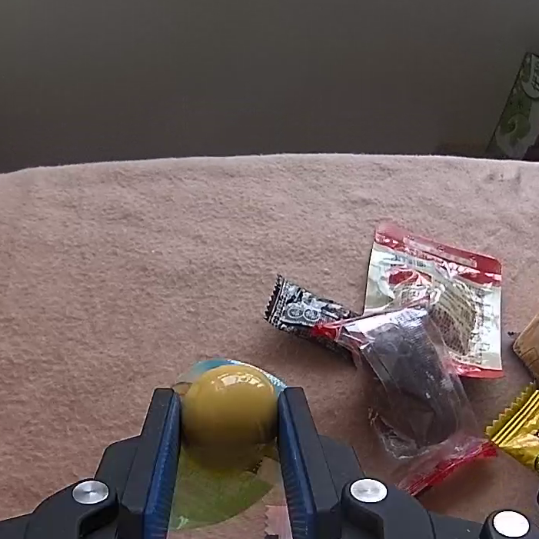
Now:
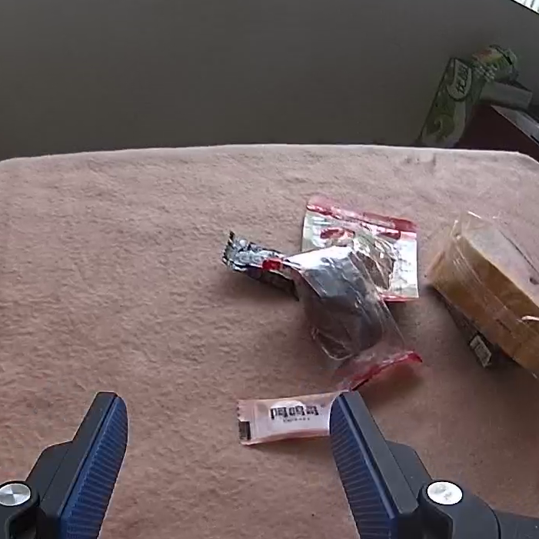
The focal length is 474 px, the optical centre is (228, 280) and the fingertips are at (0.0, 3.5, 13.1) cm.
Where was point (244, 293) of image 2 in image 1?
[289, 358]
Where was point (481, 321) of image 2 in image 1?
out of view
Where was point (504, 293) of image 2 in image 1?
out of view
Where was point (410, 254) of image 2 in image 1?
[494, 306]
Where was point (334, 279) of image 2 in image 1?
[402, 358]
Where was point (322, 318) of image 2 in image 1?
[383, 404]
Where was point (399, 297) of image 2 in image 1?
[479, 369]
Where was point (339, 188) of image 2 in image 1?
[413, 213]
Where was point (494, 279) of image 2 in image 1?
out of view
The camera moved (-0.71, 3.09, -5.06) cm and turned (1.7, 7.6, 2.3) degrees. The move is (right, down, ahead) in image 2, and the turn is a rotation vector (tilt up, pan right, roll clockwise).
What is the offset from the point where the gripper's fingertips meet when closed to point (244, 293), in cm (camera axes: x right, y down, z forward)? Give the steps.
Match in image 1: (289, 358)
Lens distortion: small
Without the rotation = (289, 358) rotated by (-1.7, -7.6, -2.3) degrees = (229, 371)
Parallax in y = 371 - 293 = 78 px
Pixels from centre = 371 - 280 = 91 px
Depth = (focal length * move down - pixels from centre * move ahead) / parallax = (474 * 3.09 - 91 * (-5.06)) / 78 = (1464.66 - (-460.46)) / 78 = 1925.12 / 78 = 24.7 cm
Right of the camera = (x - centre x) * depth / focal length = (244 - 228) * 24.7 / 474 = 0.8 cm
Down from the camera = (y - centre y) * depth / focal length = (293 - 280) * 24.7 / 474 = 0.7 cm
Offset = (right, down, depth) - fingertips = (0.8, 0.7, 24.7) - (0.0, 3.5, 13.1) = (0.8, -2.8, 11.6) cm
Would closing now pinch that exact spot? no
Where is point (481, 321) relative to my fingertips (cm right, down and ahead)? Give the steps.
Match in image 1: out of view, so can't triangulate
Depth by eye ≈ 21.3 cm
Right of the camera ≈ 12.7 cm
Down from the camera ≈ 2.1 cm
Offset = (right, down, depth) - fingertips = (12.7, 2.1, 21.3) - (0.0, 3.5, 13.1) = (12.7, -1.4, 8.2) cm
Would closing now pinch that exact spot? no
